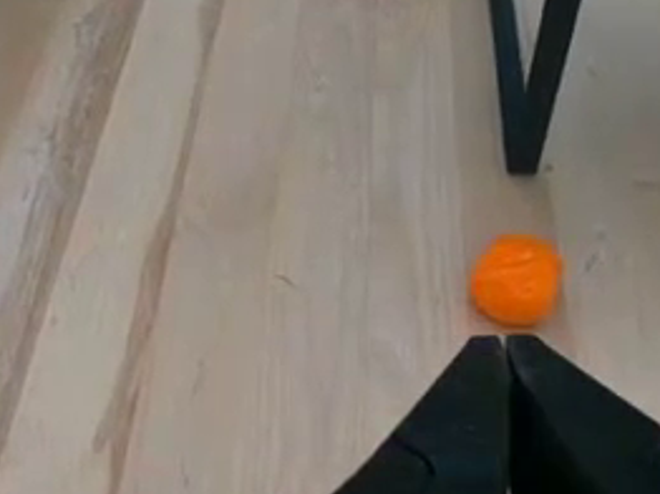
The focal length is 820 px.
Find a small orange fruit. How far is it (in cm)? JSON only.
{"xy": [512, 275], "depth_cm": 35.9}
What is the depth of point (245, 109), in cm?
44.3
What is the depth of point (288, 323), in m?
0.364
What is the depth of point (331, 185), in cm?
41.6
